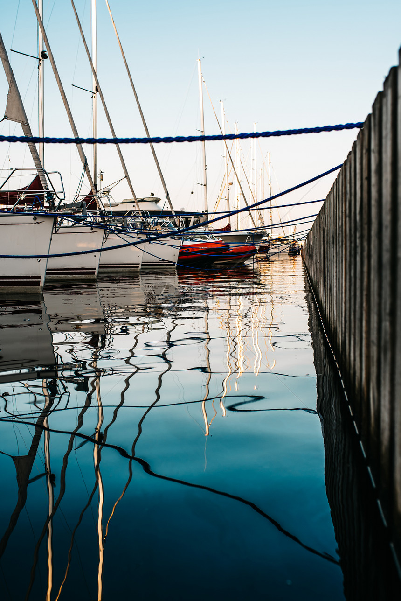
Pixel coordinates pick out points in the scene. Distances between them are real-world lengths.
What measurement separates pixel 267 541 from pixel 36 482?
1.30 meters

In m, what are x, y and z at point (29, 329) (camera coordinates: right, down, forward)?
(-2.81, 0.47, 8.16)

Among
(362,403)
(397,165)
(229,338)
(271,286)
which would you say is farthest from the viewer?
(271,286)

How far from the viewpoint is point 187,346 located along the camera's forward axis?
661cm

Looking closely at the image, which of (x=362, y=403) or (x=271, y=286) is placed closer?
(x=362, y=403)

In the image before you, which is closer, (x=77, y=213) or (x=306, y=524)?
(x=306, y=524)

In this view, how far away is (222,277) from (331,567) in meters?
21.9

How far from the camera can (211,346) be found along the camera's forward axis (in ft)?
21.6

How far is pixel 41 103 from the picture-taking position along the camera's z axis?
61.4ft

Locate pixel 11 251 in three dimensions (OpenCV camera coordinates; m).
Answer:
(-5.43, -1.41, 14.30)

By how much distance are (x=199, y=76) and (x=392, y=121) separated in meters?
38.4

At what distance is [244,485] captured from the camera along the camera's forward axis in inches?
102

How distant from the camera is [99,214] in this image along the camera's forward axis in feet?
59.6

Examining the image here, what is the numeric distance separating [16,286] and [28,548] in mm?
13921

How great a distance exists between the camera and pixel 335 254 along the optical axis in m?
5.63

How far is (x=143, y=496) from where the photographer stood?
2.51m

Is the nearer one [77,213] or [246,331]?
[246,331]

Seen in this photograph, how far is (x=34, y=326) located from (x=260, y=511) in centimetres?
687

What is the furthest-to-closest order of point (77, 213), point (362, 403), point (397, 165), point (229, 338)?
point (77, 213) → point (229, 338) → point (362, 403) → point (397, 165)

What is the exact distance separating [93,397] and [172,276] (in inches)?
811

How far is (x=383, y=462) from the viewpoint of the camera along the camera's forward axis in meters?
2.14

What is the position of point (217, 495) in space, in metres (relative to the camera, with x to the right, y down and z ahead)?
(0.09, 0.98, 2.49)

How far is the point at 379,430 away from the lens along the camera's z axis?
229 centimetres
